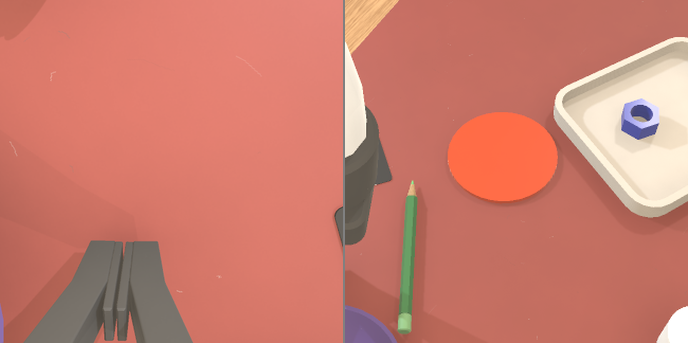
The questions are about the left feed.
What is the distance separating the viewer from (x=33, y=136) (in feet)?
0.376

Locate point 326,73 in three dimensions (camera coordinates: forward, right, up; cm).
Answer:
(11.3, 5.0, 3.1)

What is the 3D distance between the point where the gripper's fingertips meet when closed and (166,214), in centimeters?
2.0

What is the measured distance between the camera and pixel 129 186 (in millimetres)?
120

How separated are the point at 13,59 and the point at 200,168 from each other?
6.9cm

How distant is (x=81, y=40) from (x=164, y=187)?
0.178ft

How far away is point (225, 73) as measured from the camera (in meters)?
0.112

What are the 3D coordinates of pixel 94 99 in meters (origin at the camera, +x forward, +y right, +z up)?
(0.112, -0.025, 0.023)

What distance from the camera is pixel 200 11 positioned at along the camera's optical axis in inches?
4.21

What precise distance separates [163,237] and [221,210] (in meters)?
0.023

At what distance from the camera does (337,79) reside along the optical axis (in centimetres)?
11.4

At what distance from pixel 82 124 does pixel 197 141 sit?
0.126 ft

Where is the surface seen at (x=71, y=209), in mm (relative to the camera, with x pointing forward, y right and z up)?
(121, -35, -13)

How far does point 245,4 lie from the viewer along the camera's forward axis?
0.107 metres

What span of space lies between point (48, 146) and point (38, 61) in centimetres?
2.7

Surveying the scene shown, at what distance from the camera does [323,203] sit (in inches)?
4.88

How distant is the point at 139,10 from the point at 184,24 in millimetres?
14

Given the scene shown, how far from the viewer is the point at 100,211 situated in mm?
122

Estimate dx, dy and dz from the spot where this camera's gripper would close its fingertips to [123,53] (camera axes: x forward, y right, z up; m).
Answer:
(-0.009, 0.001, 0.066)

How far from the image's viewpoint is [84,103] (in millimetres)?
113
